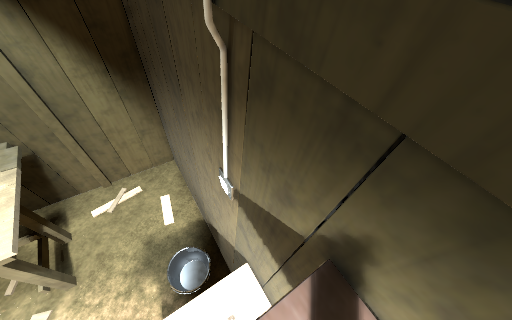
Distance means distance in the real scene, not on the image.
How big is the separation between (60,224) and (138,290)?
3.000ft

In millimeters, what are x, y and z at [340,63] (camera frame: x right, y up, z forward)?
(65, 74, 152)

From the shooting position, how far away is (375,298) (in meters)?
0.252

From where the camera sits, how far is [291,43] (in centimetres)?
18.5

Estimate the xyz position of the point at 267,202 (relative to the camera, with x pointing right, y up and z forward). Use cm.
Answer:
(2.5, -9.3, 43.4)

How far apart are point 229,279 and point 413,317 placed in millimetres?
713

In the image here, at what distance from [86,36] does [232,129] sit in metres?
1.325

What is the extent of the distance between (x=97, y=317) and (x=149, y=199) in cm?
88.2

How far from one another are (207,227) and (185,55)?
1.551 metres

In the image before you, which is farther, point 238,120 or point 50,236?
point 50,236

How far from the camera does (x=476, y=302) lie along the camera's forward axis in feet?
0.508

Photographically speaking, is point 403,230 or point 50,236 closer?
point 403,230

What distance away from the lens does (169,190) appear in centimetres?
197.7

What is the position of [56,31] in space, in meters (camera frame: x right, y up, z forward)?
(-1.073, 0.691, 1.070)

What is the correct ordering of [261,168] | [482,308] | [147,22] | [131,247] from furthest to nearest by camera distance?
1. [131,247]
2. [147,22]
3. [261,168]
4. [482,308]

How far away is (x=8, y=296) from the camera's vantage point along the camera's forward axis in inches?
53.16

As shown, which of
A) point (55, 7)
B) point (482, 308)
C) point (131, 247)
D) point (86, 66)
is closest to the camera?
point (482, 308)

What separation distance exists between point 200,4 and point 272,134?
274mm

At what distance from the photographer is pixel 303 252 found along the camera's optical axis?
1.228 feet

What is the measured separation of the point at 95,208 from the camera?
5.863 ft

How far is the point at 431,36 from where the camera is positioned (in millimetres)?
105

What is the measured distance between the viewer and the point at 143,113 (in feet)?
5.418

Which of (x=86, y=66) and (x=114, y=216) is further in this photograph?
(x=114, y=216)
